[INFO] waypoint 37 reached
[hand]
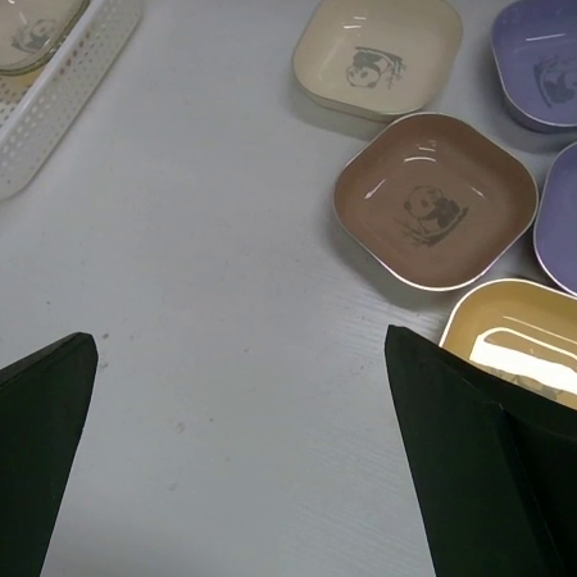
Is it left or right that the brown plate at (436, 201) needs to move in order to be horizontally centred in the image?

left

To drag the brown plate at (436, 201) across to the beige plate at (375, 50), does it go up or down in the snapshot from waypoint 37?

up

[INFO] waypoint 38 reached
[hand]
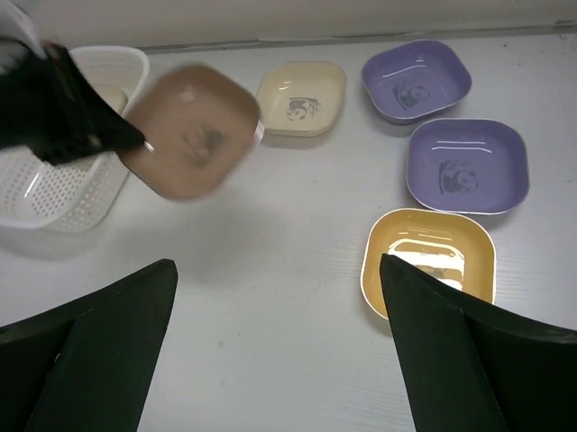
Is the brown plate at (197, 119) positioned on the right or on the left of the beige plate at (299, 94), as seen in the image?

left

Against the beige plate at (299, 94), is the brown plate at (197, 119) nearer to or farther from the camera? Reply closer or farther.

closer

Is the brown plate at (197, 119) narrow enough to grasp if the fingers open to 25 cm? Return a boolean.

true

